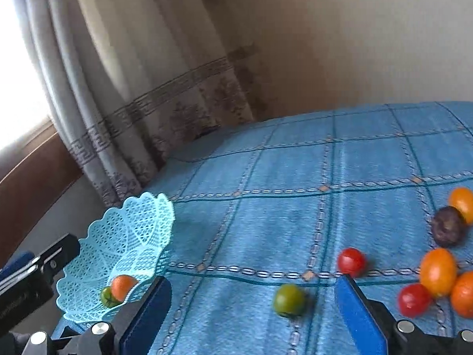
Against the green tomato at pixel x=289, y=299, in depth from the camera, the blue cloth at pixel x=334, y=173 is farther.
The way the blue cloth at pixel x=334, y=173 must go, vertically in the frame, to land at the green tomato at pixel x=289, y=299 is down.
